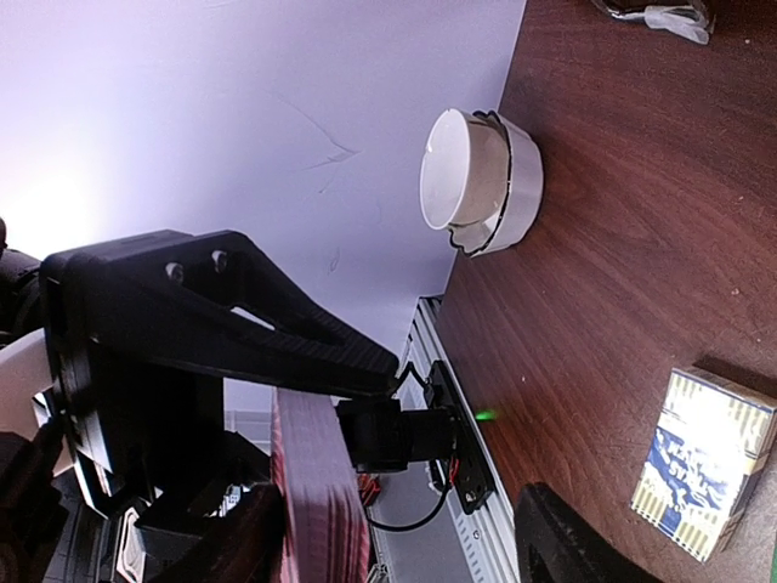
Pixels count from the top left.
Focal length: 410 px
- How far is it, along the gripper's heading, from the fingertips to the blue-and-yellow card box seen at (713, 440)? Roughly is fine. Reply in plain English.
- 5 centimeters more.
- what's the side-to-side gap from the fingers to the blue-and-yellow card box
Roughly is fine. Reply in plain English.
- 16 centimeters right, roughly.
